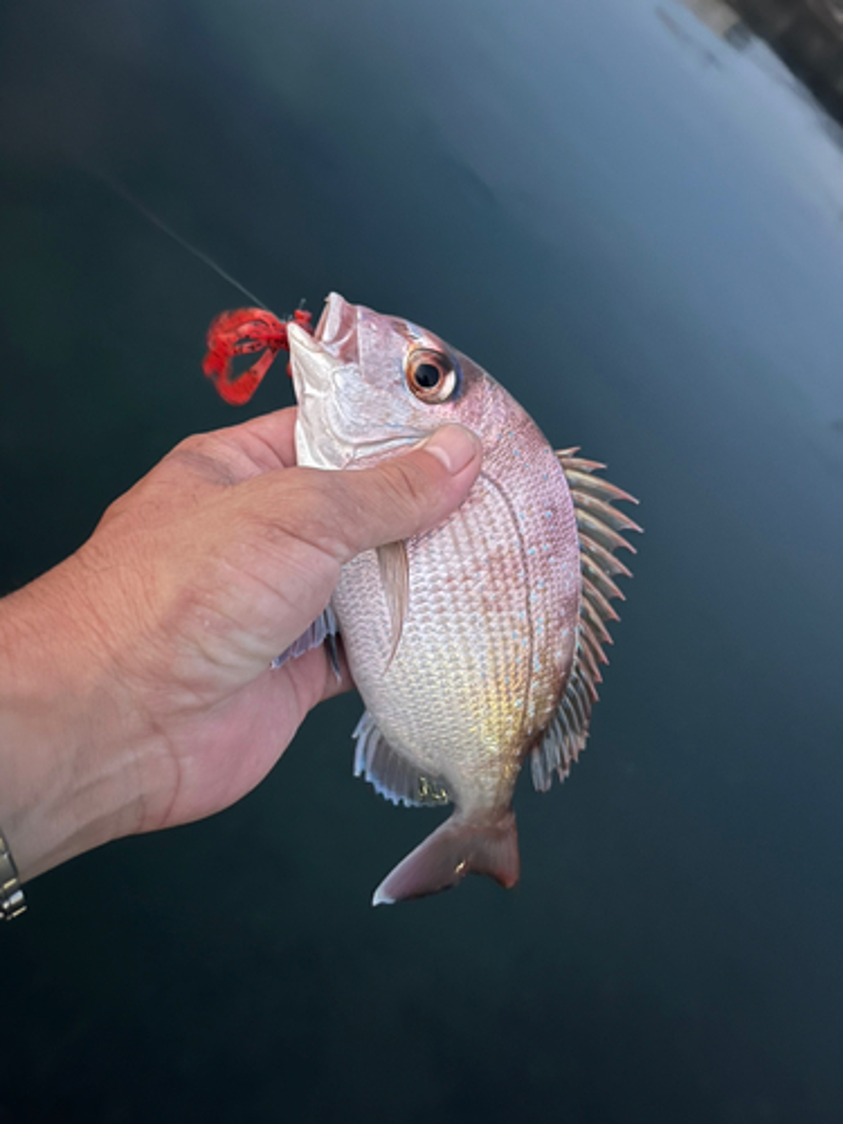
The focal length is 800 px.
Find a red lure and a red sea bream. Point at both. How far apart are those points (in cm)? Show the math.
Red lure: at (246, 342), depth: about 24.5 cm
Red sea bream: at (459, 592), depth: about 23.3 cm
Gap across the image: about 10.0 cm
Depth gap = 24.5 - 23.3 = 1.2 cm
Total distance = sqrt(gap across the image^2 + depth gap^2) = sqrt(10.0^2 + 1.2^2) = 10.1 cm
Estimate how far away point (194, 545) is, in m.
0.205
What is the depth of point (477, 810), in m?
0.249
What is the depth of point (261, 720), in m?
0.267
